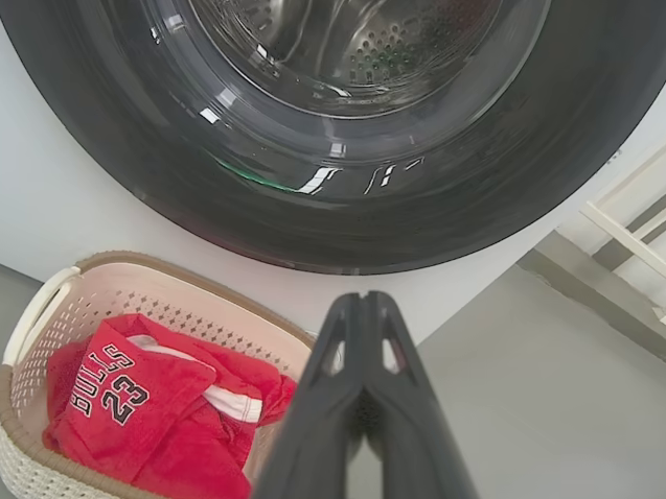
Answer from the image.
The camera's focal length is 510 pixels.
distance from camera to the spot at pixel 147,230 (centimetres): 54
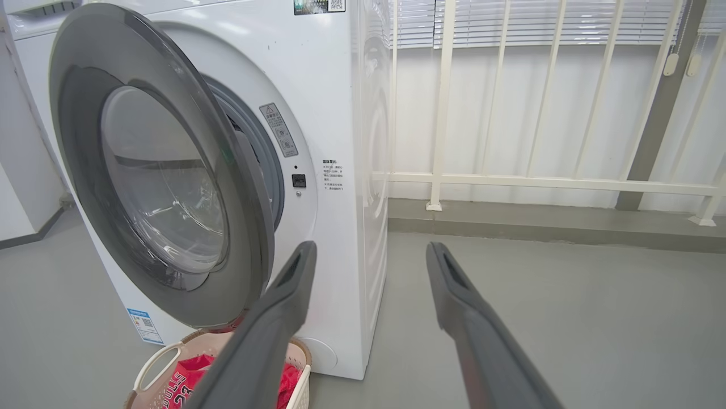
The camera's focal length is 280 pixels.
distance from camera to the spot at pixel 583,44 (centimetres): 113
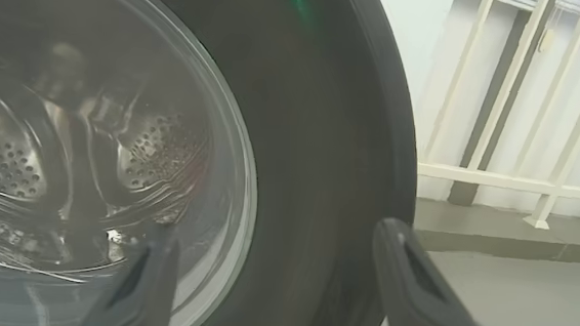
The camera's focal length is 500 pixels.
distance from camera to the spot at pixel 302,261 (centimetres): 33
